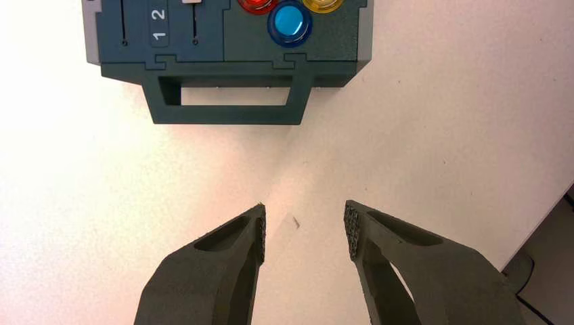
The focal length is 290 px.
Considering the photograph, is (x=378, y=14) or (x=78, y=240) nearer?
(x=378, y=14)

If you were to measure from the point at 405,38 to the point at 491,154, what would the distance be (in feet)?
0.487

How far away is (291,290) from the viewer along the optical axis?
0.337m

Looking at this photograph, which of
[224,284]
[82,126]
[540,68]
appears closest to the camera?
[224,284]

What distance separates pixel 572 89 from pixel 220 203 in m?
0.376

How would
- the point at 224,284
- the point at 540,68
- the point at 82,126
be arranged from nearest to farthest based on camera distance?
the point at 224,284 → the point at 540,68 → the point at 82,126

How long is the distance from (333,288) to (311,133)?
177mm

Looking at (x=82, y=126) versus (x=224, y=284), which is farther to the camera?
(x=82, y=126)

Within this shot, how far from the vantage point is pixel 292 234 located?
12.88 inches

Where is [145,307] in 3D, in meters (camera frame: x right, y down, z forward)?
(-0.034, 0.034, 0.069)

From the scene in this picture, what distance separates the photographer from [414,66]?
0.960 feet

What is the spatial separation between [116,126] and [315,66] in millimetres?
237

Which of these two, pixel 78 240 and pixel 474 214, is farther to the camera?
pixel 78 240

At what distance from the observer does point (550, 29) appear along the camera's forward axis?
0.280 m

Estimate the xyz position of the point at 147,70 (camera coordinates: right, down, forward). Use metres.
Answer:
(-0.108, -0.074, 0.226)

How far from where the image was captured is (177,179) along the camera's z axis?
327 millimetres

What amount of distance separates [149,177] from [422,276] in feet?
1.037

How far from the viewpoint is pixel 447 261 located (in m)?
0.076

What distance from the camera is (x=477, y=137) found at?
29.9 centimetres

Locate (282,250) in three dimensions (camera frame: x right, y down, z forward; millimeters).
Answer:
(-4, 96, 331)

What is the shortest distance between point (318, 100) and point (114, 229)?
0.277 metres

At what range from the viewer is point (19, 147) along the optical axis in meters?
0.334

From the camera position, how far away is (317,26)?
0.213 meters
